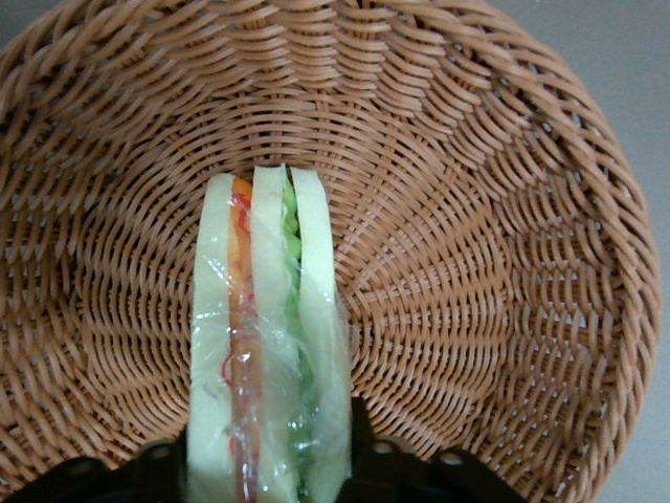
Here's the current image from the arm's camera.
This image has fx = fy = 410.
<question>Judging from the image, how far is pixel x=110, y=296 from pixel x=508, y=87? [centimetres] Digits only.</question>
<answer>19.4</answer>
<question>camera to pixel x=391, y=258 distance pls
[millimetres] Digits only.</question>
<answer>192</answer>
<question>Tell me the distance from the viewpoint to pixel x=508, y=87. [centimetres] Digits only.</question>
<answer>14.5</answer>
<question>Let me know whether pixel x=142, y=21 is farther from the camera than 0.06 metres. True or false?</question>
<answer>True</answer>
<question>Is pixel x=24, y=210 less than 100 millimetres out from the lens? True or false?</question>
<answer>False</answer>
